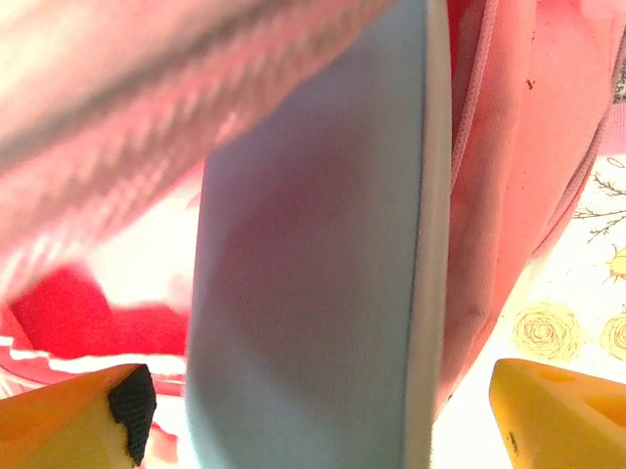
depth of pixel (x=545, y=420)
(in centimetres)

Pixel (x=545, y=420) sits about 7.3 cm away.

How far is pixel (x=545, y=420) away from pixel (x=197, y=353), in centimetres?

The distance is about 7.6 cm.

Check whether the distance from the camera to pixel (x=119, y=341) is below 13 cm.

No

